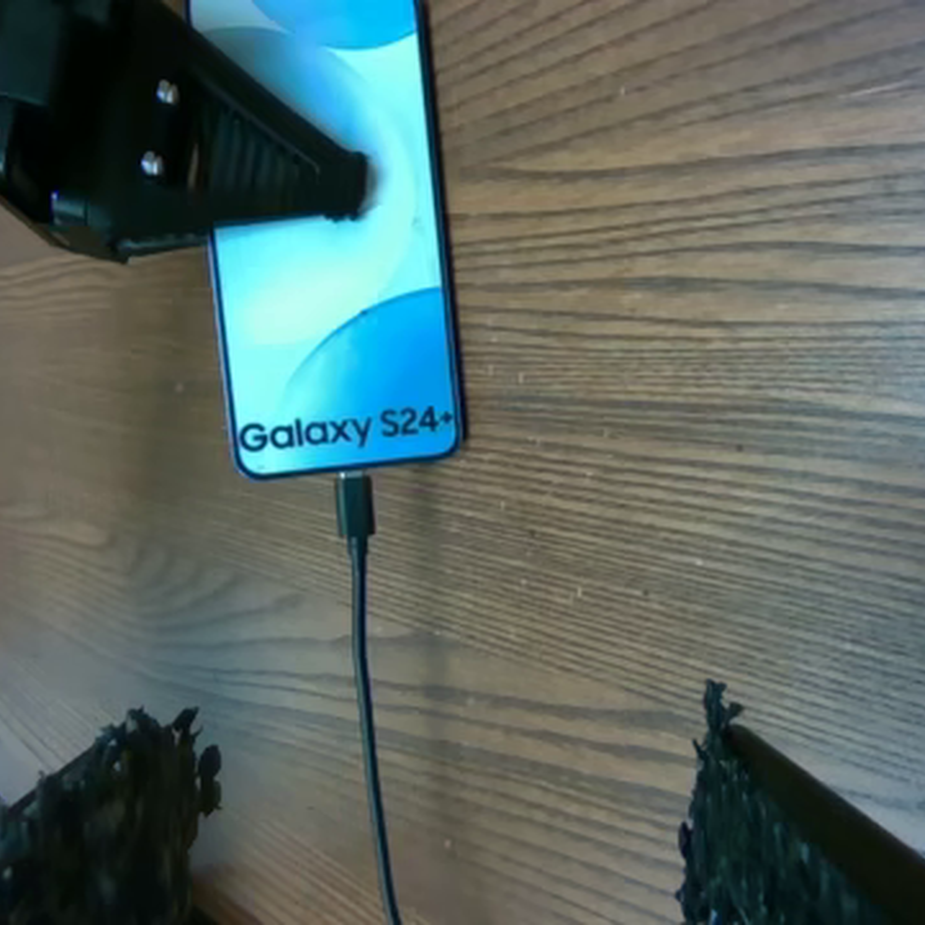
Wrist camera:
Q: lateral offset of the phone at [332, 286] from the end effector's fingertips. 1.6 in left
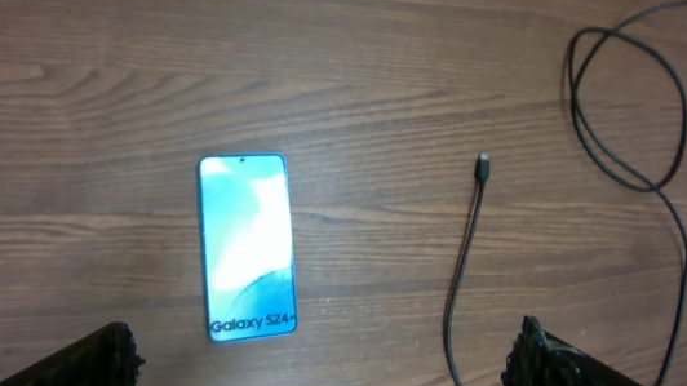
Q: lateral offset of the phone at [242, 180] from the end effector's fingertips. 3.0 in left
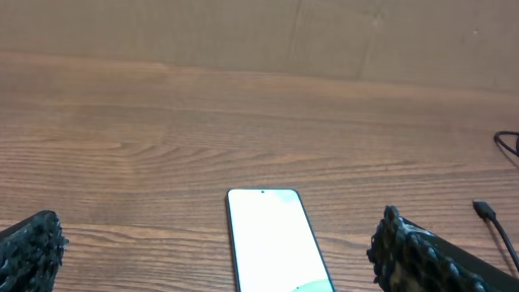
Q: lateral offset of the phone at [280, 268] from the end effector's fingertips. 1.8 in right
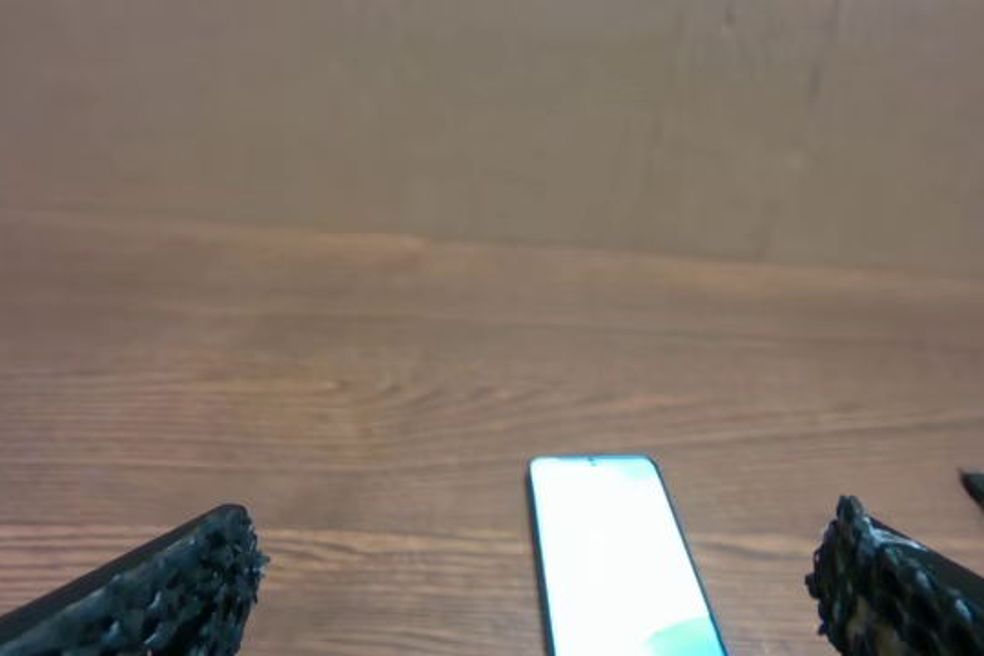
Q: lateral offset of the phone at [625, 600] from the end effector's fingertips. 1.4 in right
